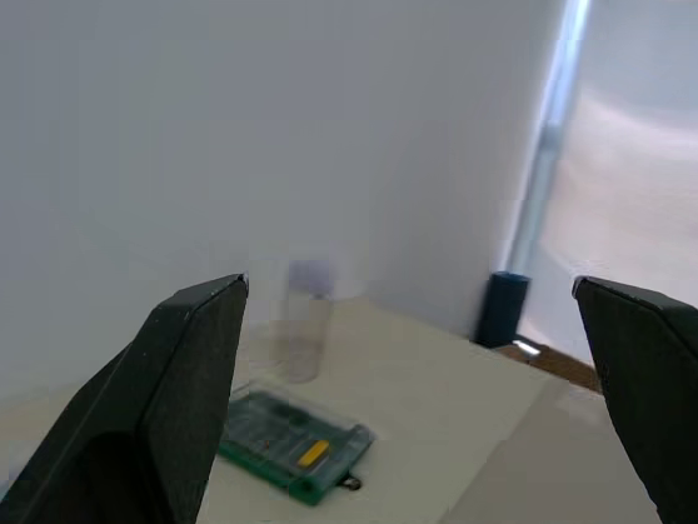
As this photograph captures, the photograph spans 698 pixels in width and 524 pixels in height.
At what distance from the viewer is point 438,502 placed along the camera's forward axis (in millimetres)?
466

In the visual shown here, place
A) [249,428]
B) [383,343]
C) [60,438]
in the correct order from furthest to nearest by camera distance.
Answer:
1. [383,343]
2. [249,428]
3. [60,438]

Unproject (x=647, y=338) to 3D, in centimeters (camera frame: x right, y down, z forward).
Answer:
(4.8, 1.2, 7.7)

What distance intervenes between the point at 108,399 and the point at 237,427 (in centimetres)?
45.8

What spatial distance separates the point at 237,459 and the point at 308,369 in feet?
0.690

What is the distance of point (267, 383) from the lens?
0.610 metres

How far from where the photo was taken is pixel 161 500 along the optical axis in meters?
0.068

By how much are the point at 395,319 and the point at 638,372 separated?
0.836 meters

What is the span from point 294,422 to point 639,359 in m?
0.481

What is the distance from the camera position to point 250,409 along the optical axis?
0.530m

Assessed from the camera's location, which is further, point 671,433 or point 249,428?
point 249,428

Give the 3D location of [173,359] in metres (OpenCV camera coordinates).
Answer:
(-0.025, 0.014, 0.070)

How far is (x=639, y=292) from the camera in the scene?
0.285 ft

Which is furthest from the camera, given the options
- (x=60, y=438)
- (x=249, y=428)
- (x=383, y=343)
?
(x=383, y=343)

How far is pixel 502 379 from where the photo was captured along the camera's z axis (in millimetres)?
753

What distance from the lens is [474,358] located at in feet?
2.650

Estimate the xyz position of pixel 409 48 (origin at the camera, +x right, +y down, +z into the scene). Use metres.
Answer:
(0.106, -0.372, 0.853)

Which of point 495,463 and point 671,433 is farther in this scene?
point 495,463

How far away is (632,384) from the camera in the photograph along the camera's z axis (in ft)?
0.268

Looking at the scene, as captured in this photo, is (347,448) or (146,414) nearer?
(146,414)

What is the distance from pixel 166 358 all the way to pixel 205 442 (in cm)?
2.0

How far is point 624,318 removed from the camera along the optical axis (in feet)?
0.277

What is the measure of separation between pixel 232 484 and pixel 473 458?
0.263 metres
